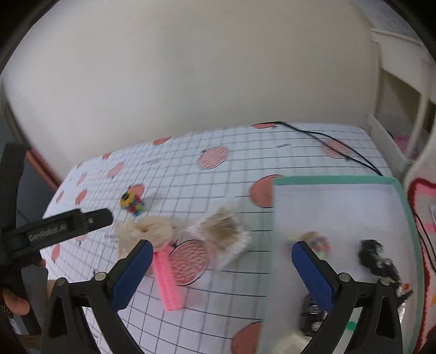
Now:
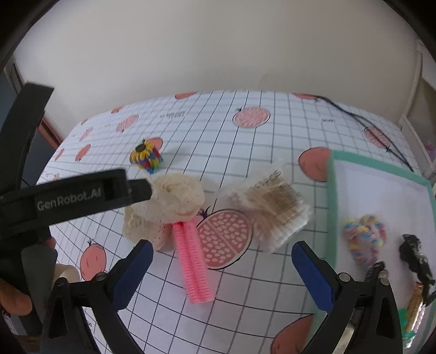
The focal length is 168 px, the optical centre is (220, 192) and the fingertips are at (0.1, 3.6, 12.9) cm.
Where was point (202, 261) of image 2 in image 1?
[171, 280]
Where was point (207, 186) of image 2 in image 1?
[177, 223]
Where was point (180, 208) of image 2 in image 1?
[153, 242]
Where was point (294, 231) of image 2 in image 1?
[234, 254]
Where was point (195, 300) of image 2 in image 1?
[169, 309]
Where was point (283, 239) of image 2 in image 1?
[226, 261]
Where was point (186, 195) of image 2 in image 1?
[156, 232]
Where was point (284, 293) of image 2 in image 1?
[237, 302]
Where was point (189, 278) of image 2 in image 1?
[163, 293]
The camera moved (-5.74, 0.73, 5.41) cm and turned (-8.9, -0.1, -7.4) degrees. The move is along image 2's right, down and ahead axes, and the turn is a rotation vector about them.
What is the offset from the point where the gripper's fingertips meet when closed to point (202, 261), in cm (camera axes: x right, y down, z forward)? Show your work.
Same point in image 1: (171, 280)
Lens distortion: too large to triangulate
Estimated depth ≈ 14.6 cm
Right of the camera ≈ -1.7 cm
Down from the camera ≈ 6.5 cm
From the fingertips = (right, down, depth) - fingertips = (-1.7, 6.5, 14.6) - (0.1, 3.6, 12.9) = (-1.8, 2.9, 1.7) cm
Is that point where the fingertips would close? no
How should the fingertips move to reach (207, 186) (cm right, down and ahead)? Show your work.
Same point in image 1: (177, 223)
Lens distortion: too large to triangulate
Estimated depth ≈ 21.2 cm
Right of the camera = (x - centre x) * depth / focal length = (207 - 220) * 21.2 / 168 = -1.6 cm
Down from the camera = (y - centre y) * depth / focal length = (186 - 192) * 21.2 / 168 = -0.8 cm
From the fingertips = (right, down, depth) - fingertips = (-1.6, -0.8, 21.2) - (0.1, 3.6, 12.9) = (-1.7, -4.4, 8.3) cm
Is that point where the fingertips would close? no
